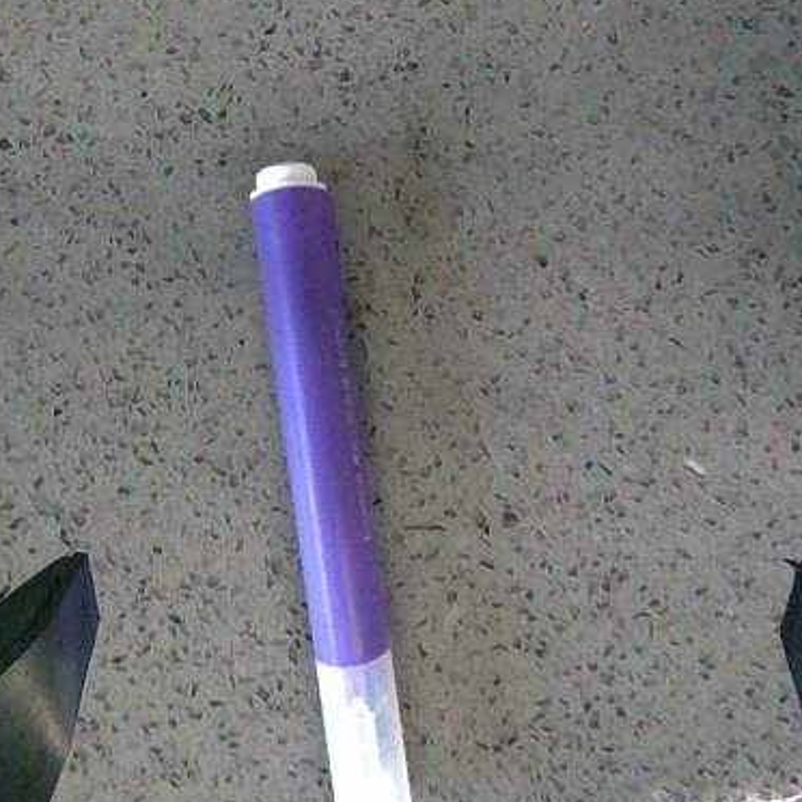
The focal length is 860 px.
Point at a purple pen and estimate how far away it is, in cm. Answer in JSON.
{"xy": [292, 203], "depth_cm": 16.4}
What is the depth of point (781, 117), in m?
0.17
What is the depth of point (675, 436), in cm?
17.2
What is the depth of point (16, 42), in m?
0.17
